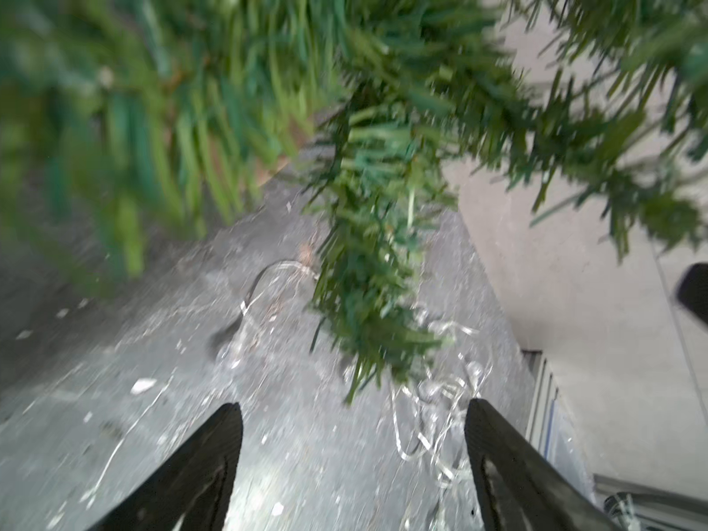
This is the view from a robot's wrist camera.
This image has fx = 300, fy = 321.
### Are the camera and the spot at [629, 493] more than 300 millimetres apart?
yes

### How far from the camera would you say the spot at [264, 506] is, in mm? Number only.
176

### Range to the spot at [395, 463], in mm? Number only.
250

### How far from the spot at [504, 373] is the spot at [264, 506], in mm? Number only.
355

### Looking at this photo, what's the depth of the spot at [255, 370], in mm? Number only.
185

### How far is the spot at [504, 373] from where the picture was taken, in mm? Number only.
417

